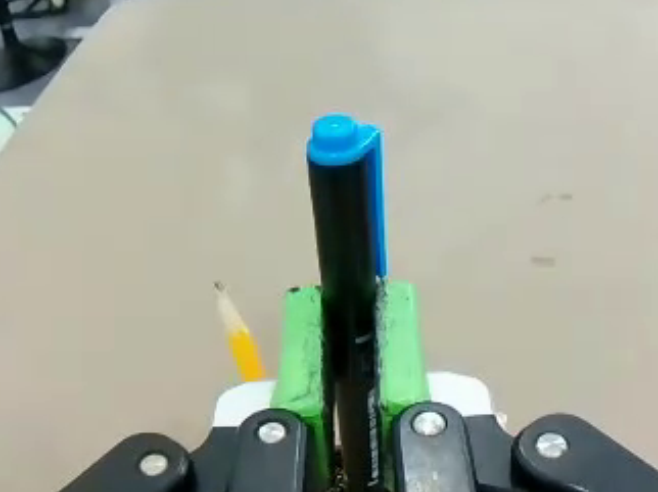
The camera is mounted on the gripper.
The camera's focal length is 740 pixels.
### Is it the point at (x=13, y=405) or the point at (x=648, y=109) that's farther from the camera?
the point at (x=648, y=109)

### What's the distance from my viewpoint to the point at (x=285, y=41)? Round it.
It's 62 cm away.

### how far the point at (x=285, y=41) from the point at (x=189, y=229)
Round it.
Best guess: 24 cm.

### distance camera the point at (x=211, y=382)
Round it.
The point at (x=211, y=382) sits about 37 cm away.

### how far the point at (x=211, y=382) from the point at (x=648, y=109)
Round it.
I get 36 cm.

